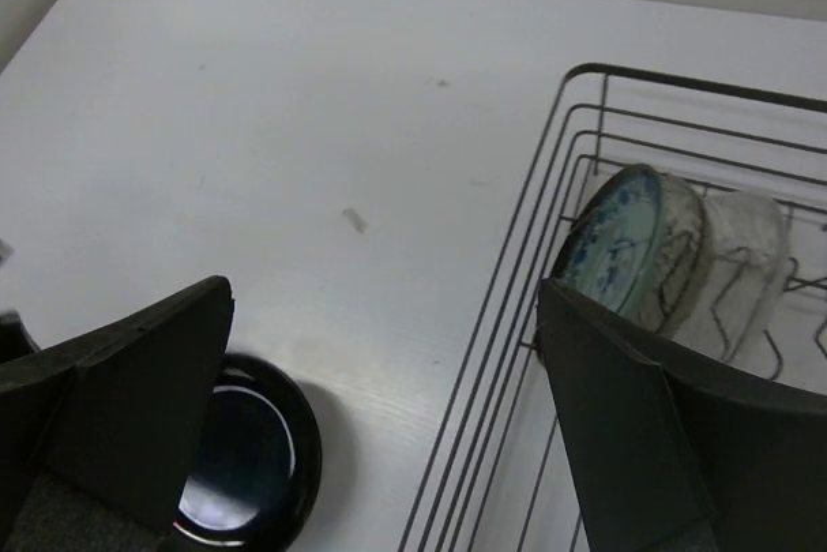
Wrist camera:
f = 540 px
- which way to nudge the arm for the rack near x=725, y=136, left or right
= right
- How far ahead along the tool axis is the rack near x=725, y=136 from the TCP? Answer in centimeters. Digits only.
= 27.1
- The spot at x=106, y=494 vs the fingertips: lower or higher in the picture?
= lower
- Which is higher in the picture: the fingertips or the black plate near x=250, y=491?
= the fingertips
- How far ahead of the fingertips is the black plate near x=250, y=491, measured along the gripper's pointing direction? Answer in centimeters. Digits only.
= 2.1
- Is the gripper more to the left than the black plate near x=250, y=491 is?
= no
